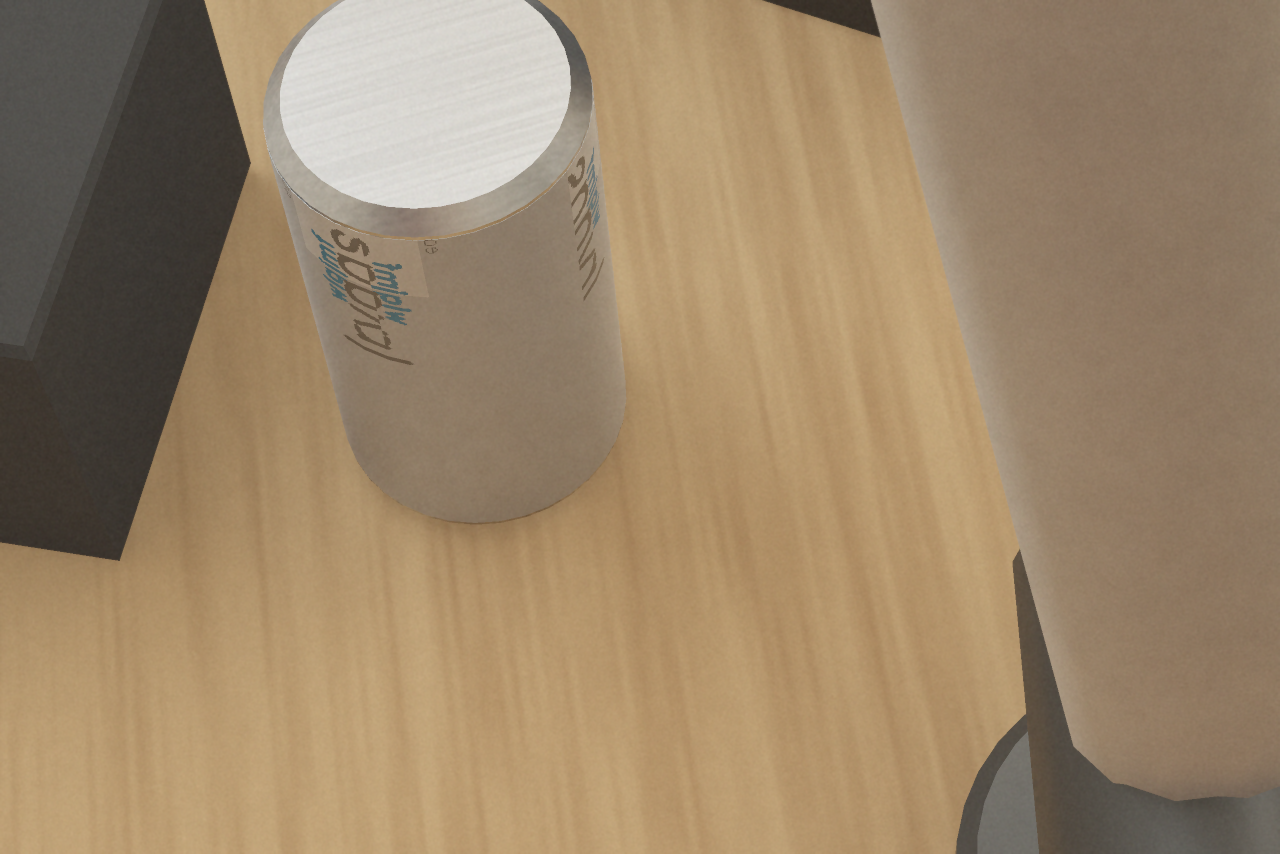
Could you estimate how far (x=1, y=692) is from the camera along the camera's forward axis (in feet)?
2.112

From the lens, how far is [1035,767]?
0.518 m

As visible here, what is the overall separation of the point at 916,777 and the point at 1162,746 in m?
0.161

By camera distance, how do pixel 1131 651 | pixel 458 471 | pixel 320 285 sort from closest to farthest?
pixel 1131 651
pixel 320 285
pixel 458 471

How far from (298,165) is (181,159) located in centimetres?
10.4

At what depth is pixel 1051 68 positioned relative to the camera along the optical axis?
0.312 metres

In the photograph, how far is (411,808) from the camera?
2.047ft

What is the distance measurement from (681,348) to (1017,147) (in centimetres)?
35.5

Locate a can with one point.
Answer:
(454,247)

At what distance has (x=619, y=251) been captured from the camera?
697mm

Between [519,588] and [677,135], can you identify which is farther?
[677,135]

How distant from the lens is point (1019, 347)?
14.58 inches

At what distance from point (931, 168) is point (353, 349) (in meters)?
0.273

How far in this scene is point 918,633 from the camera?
2.097ft

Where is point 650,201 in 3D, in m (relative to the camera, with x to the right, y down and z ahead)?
(0.003, -0.055, 0.704)

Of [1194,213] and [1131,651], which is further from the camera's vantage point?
[1131,651]

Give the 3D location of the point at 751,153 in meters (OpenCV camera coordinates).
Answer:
(0.027, -0.067, 0.710)

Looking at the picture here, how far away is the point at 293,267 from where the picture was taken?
699mm
